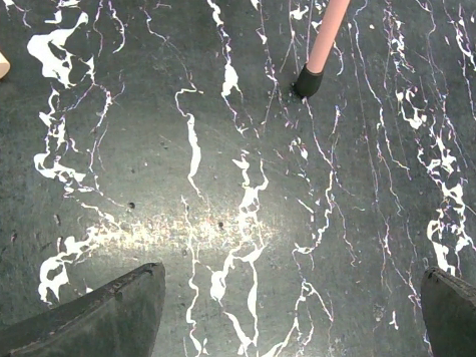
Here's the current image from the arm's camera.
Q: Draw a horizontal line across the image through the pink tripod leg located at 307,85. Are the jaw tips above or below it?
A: In the image, the jaw tips are below the pink tripod leg located at 307,85.
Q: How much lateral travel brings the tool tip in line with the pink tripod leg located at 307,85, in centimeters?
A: The left/right gap between the gripper fingers and the pink tripod leg located at 307,85 measures 1.0 cm right.
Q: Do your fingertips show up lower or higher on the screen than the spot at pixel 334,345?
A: In the picture, the fingertips appear higher than the spot at pixel 334,345.
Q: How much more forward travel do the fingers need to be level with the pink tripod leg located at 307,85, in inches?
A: The approach-axis offset between the TCP and the pink tripod leg located at 307,85 is 9.3 in.
